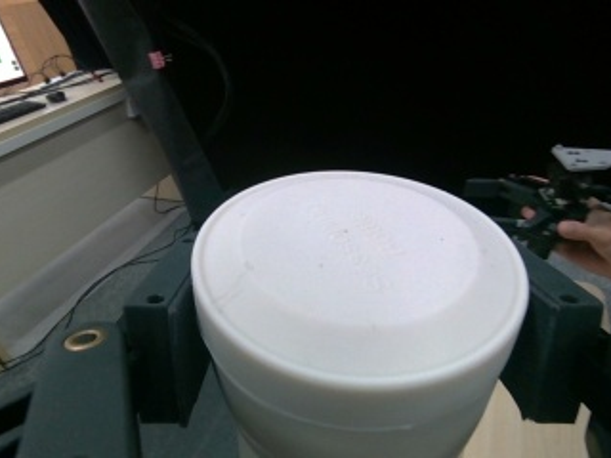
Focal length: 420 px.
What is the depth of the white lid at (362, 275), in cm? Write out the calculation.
Real span ~ 5.9 cm
Edges: (193, 275), (526, 275)
Apparent span = 526 - 193 = 333 px
Distance = focal length * real span / apparent span = 420 * 5.9 / 333 = 7.4 cm
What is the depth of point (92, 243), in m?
2.080
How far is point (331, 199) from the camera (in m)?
0.091
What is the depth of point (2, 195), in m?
1.448
